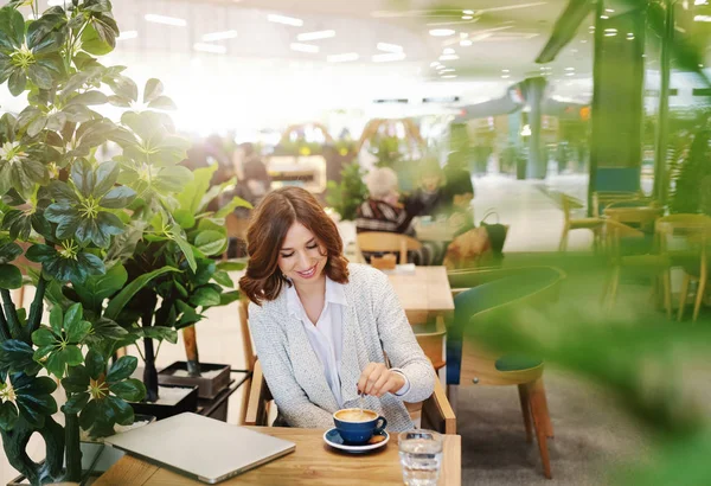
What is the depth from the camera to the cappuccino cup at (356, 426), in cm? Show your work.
Edges: (333, 424), (387, 424)
Physical size across the view ≈ 12.5 cm
Size in the image = 387 - 333 = 54 px
Focal length ≈ 710 px
Distance from the camera = focal length · physical size / size in the image = 710 · 12.5 / 54 = 164.4 cm
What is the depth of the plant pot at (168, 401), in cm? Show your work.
Edges: (132, 406), (197, 392)
Physical size across the view ≈ 21.8 cm
Size in the image = √((197 - 132)² + (406 - 392)²) = 66 px
Distance from the camera = focal length · physical size / size in the image = 710 · 21.8 / 66 = 234.5 cm
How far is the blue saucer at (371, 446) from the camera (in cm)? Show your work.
Edges: (323, 439), (388, 443)
Physical size across the view ≈ 15.2 cm
Size in the image = √((388 - 323)² + (443 - 439)²) = 65 px
Distance from the camera = focal length · physical size / size in the image = 710 · 15.2 / 65 = 166.0 cm
